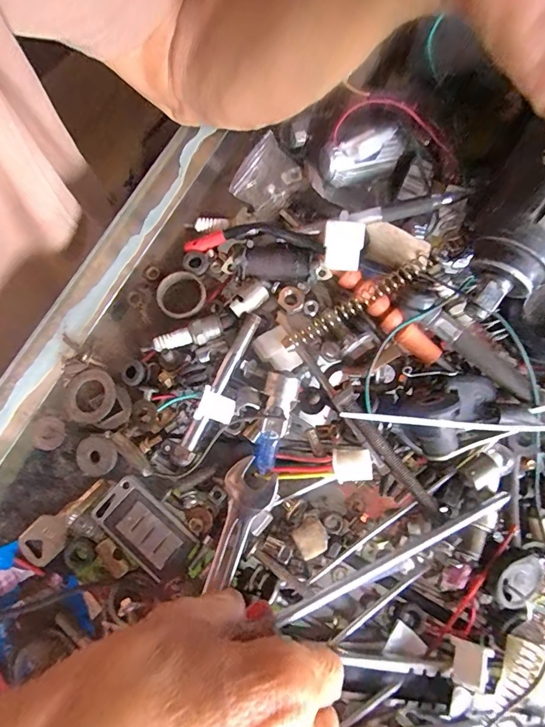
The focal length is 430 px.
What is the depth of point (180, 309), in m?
0.273
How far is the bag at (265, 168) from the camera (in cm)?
29.2
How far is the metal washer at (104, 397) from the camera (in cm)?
26.6
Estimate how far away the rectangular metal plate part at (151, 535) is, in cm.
24.7
